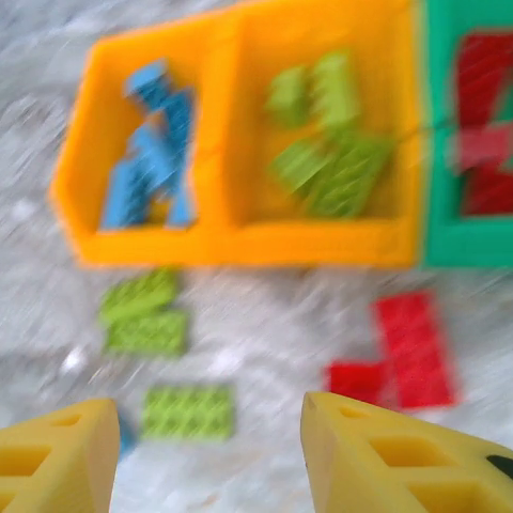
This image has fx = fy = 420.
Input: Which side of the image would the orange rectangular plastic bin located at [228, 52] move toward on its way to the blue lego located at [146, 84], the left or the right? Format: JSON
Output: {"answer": "left"}
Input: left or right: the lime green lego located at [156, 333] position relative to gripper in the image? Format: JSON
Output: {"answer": "left"}
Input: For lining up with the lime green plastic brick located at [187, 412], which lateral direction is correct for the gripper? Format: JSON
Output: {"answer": "left"}
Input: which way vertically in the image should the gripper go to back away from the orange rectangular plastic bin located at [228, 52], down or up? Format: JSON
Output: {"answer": "down"}
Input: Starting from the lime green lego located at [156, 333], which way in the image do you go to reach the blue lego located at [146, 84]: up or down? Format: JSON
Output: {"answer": "up"}
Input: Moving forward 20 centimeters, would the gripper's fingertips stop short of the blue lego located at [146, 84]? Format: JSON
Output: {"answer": true}
